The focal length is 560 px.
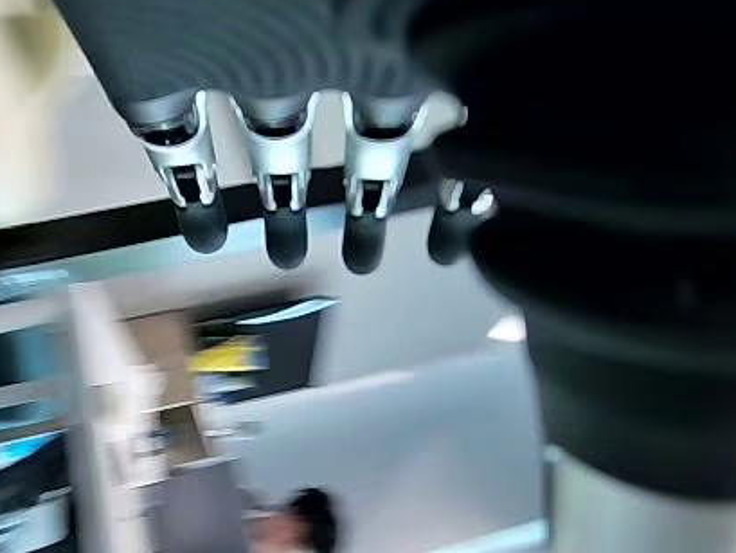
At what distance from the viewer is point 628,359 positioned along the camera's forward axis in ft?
0.21

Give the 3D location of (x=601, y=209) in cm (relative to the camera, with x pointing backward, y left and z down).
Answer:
(-5.8, -2.4, -0.7)

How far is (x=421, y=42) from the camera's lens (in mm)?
70

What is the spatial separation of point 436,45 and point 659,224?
32 millimetres

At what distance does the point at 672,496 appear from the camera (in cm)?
7.0

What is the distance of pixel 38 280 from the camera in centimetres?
29.6

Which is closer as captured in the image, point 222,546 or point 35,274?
point 35,274

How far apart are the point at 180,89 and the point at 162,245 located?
0.23 m

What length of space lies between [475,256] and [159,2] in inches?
1.94

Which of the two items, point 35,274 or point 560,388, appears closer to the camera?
point 560,388

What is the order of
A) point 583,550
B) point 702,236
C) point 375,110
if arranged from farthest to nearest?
point 375,110
point 583,550
point 702,236

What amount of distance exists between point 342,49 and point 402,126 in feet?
0.32

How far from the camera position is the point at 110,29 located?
78 millimetres

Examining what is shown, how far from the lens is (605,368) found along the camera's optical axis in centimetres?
6.6

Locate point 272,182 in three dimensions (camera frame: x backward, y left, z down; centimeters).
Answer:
(-19.7, 3.2, -3.1)

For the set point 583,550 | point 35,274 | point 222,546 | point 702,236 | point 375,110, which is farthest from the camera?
point 222,546

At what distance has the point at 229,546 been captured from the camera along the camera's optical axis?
3.518ft

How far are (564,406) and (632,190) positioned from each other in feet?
0.10

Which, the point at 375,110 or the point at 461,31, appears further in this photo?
the point at 375,110

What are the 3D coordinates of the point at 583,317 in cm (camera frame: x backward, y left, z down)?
(-6.3, -2.4, 0.5)

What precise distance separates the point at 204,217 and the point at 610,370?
0.16 meters

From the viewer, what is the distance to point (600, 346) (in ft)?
0.21

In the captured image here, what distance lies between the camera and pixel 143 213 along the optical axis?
30.5cm
